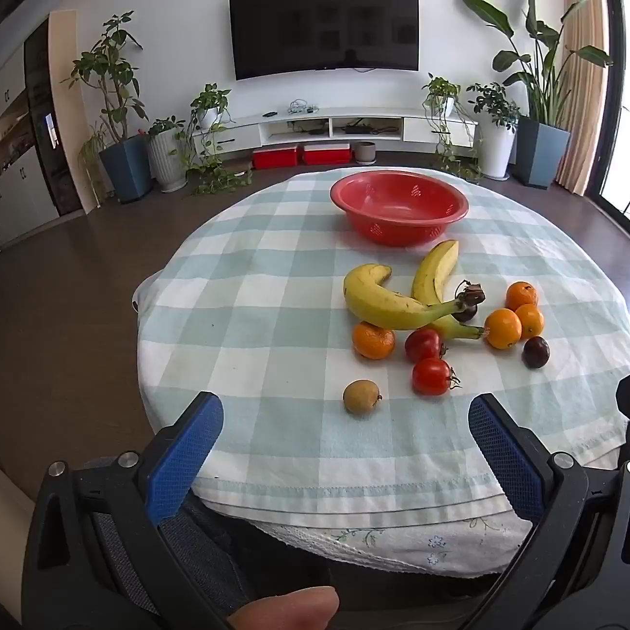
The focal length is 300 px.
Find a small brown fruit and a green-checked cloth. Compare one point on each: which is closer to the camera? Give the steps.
Small brown fruit: pixel (362, 397), depth ≈ 22.8 cm
Green-checked cloth: pixel (267, 301), depth ≈ 33.5 cm
Compare the depths: 22.8 < 33.5
Closer to the camera: small brown fruit
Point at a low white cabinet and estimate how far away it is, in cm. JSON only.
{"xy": [345, 126], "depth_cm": 196.1}
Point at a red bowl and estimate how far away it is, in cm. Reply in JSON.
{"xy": [400, 204], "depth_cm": 48.6}
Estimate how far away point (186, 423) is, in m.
0.084
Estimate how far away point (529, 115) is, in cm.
162.0
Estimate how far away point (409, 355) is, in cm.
26.8
